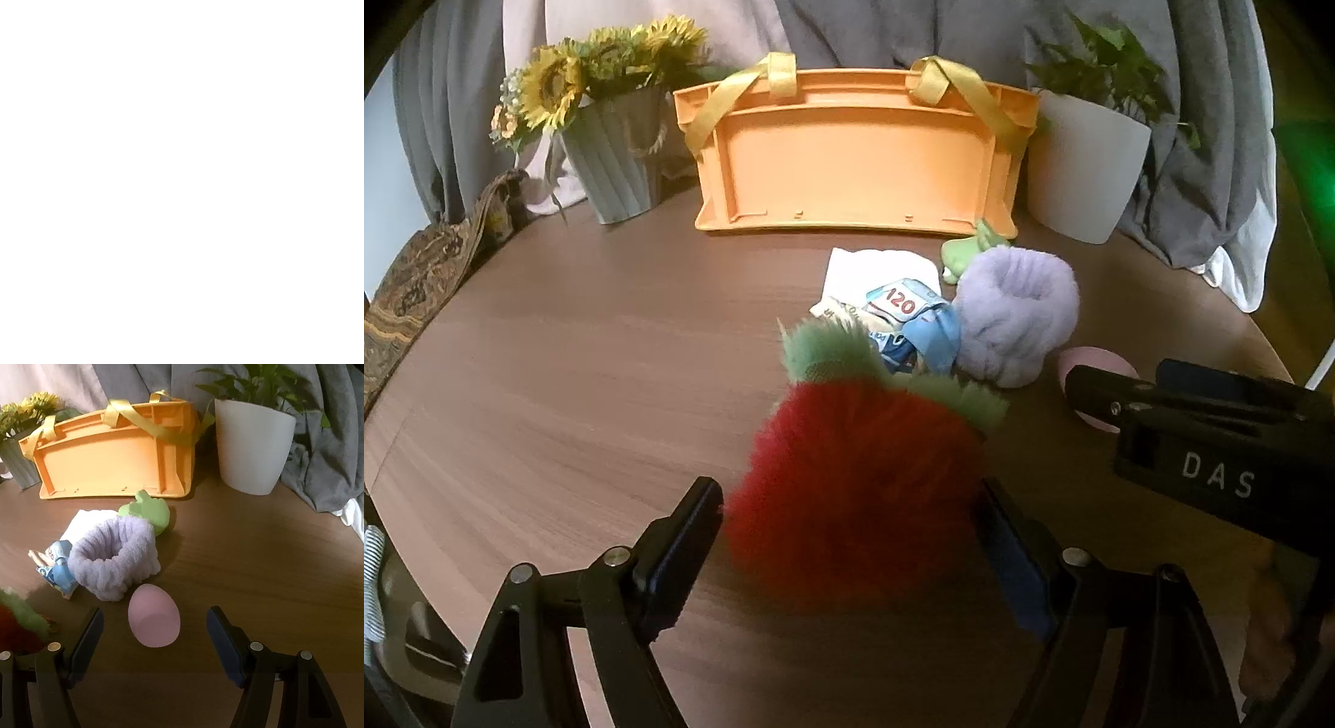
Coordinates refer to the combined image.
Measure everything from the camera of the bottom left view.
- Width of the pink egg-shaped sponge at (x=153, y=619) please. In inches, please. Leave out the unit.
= 1.5
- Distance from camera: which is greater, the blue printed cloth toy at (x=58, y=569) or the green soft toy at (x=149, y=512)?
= green soft toy
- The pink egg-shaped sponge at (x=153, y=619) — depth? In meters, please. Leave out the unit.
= 0.122
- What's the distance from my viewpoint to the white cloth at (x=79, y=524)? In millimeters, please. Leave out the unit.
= 241
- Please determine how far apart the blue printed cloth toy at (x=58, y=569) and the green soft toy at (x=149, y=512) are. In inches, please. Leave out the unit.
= 4.5
